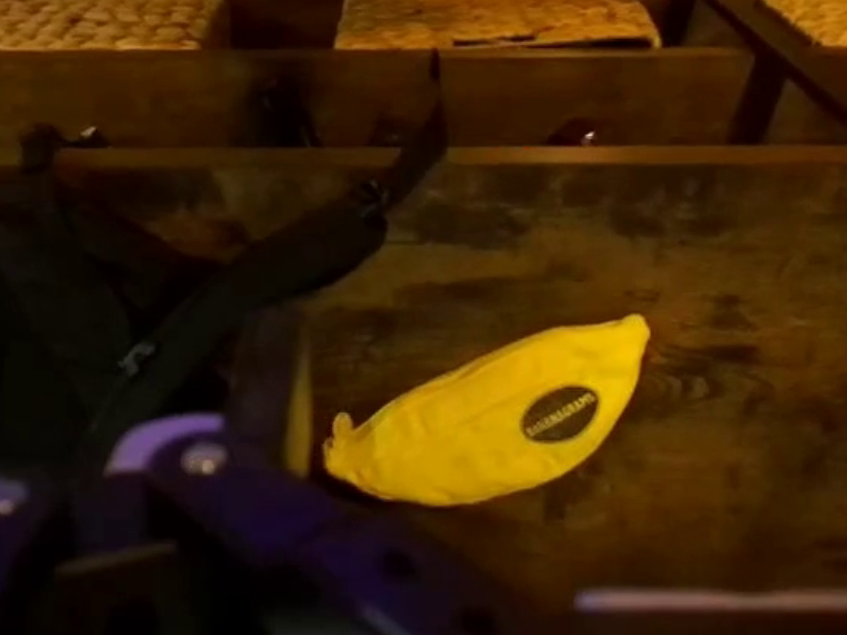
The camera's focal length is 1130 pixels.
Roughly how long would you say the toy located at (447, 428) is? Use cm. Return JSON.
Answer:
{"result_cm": 19.5}
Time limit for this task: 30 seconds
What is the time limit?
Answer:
30 seconds
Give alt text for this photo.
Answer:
A yellow banana-shaped Bananagrams pouch lies on a dark wooden surface beside a black strap.
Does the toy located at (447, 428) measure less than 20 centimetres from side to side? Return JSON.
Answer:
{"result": true}
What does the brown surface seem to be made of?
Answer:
It seems to be made of dark, stained wood.
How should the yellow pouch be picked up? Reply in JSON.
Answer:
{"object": "yellow pouch", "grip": "around the middle", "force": "gentle", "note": "soft fabric may shift or sag when lifted"}
